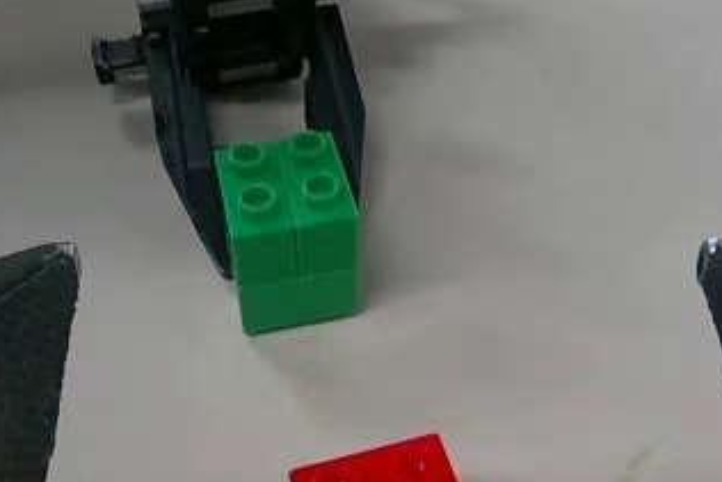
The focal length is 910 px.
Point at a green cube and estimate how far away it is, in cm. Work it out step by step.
Pixel: (252, 183)
Edge pixels: (246, 145), (270, 282)
Apparent size = sqrt((270 - 246)**2 + (282 - 145)**2) = 139 px
True size ~ 3.4 cm
Depth = focal length * true size / apparent size = 910 * 3.4 / 139 = 22.3 cm
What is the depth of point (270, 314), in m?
0.228
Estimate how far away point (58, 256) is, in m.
0.096
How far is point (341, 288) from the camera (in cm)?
22.8
